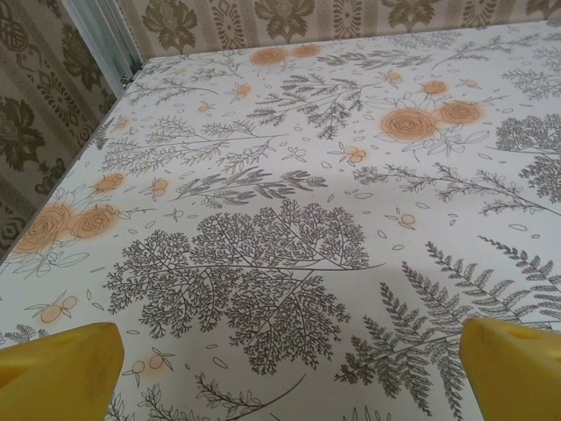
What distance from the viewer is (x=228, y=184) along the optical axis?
0.245 metres

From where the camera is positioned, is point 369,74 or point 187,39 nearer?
point 369,74

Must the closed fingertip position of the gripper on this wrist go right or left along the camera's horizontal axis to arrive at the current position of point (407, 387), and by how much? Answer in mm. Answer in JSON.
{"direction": "right", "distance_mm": 52}

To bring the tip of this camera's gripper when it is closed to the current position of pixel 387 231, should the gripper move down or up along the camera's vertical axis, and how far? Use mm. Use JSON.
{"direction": "up", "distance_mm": 23}

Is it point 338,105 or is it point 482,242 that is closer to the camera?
point 482,242

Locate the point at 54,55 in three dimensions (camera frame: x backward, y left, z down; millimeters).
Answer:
(-350, 237, -161)

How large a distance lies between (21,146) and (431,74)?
0.382 m

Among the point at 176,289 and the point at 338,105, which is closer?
the point at 176,289

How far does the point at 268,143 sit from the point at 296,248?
0.103m

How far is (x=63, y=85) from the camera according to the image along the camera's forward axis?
0.363 meters

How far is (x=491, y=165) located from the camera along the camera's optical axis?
22.2 centimetres

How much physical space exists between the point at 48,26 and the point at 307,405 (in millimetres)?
415

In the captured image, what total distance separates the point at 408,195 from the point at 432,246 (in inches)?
1.55

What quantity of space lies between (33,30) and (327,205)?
0.335 m

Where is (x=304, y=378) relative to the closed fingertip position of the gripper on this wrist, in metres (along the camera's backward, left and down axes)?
(-0.062, -0.008, 0.042)

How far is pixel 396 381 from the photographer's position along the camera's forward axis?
0.489 ft

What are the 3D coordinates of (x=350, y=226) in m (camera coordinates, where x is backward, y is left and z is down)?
(-0.206, -0.040, 0.009)

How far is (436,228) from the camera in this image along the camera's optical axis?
0.197 meters

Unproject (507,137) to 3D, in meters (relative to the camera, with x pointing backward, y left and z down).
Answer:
(-0.236, -0.156, -0.051)

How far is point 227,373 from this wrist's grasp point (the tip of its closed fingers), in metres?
0.085

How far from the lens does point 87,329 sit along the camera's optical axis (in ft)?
0.275

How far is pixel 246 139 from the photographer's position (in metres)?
0.277

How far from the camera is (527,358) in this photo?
0.068m

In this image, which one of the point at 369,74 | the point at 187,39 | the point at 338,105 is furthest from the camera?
the point at 187,39

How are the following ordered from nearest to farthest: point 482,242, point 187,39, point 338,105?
1. point 482,242
2. point 338,105
3. point 187,39

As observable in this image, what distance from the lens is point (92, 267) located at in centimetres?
21.5

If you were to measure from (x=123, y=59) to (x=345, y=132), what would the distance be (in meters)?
0.321
